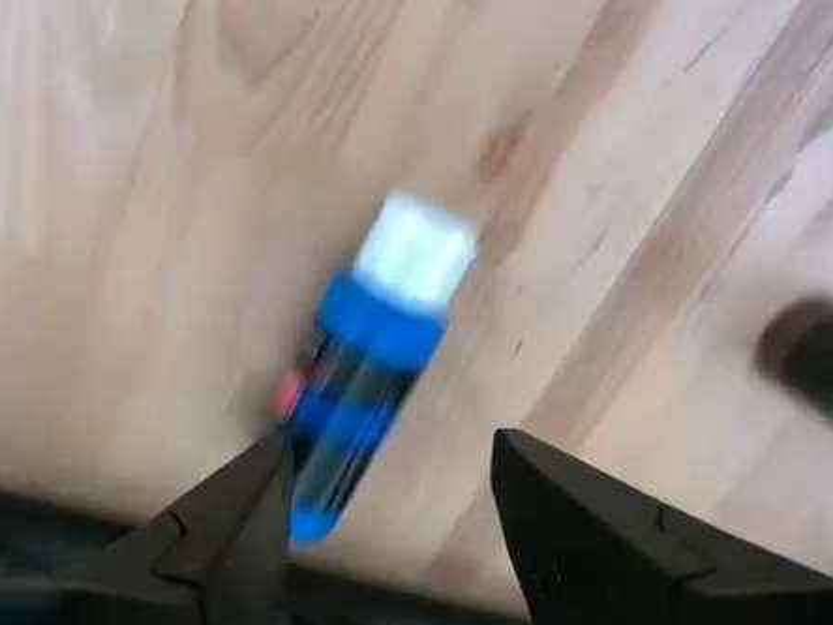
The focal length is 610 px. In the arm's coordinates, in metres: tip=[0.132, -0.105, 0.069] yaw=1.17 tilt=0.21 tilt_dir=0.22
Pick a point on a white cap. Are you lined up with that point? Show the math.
White cap: at (417, 252)
Going straight down, the gripper lands at: (334, 277)
Gap right in the image ≈ 0.023 m
Gap up in the image ≈ 0.009 m
Image right, in the arm's axes = (cos(yaw), sin(yaw)) = (cos(1.17), sin(1.17)) = (0.390, 0.921)
Image up, in the arm's axes = (-sin(yaw), cos(yaw)) = (-0.921, 0.390)
Move = gap right × image right + gap up × image up = 0.023 × (0.390, 0.921) + 0.009 × (-0.921, 0.390) = (0.001, 0.025) m
Target = tip + move = (0.132, -0.105) + (0.001, 0.025) = (0.133, -0.080) m
Distance to move = √(0.001² + 0.025²) = 0.025 m
Lined up (within 0.02 m)? 0.025 ≥ 0.02, so no
